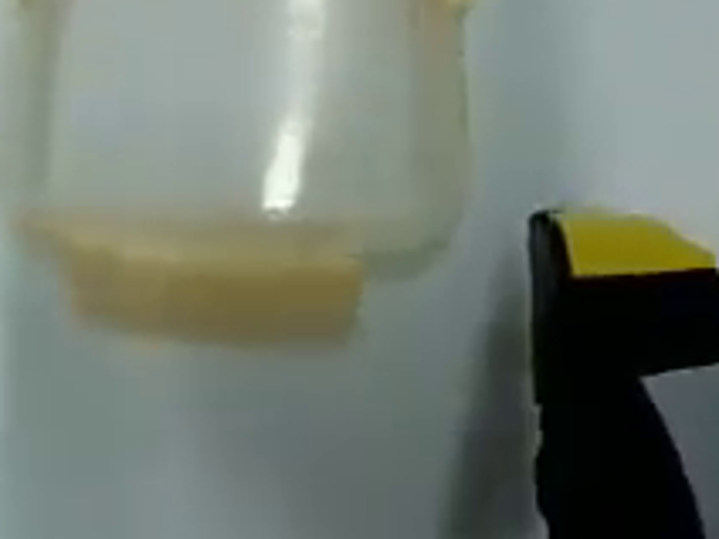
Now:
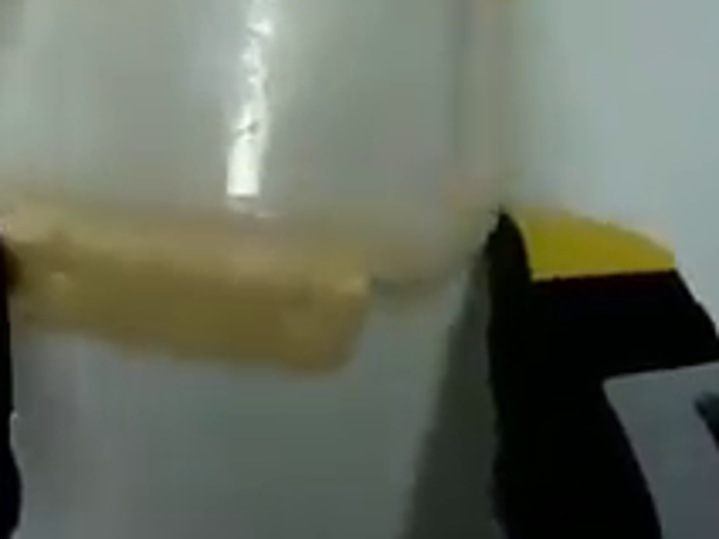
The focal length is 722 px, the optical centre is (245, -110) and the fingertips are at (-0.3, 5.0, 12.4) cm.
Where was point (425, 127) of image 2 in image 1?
[395, 133]
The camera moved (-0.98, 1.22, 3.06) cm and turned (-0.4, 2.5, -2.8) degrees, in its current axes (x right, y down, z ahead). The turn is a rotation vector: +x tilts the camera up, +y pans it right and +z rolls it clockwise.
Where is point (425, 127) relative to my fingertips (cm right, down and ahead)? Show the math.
Match in image 1: (395, 133)
Lens distortion: large, but it has little effect on this depth
Without the rotation = (395, 133) rotated by (0.4, -2.5, 2.8) degrees = (350, 132)
Disparity in x = 350 - 425 = -75 px
Pixels from centre = 350 - 245 = 105 px
Depth = (focal length * move right - pixels from centre * move ahead) / disparity = (722 * (-0.98) - 105 * 3.06) / (-75) = (-707.56 - 321.3) / (-75) = -1028.86 / (-75) = 13.7 cm
Right of the camera: about 3.6 cm
Down from the camera: about 4.8 cm
From the fingertips = (right, down, depth) - fingertips = (3.6, 4.8, 13.7) - (-0.3, 5.0, 12.4) = (3.9, -0.2, 1.3) cm
Between the fingers? maybe
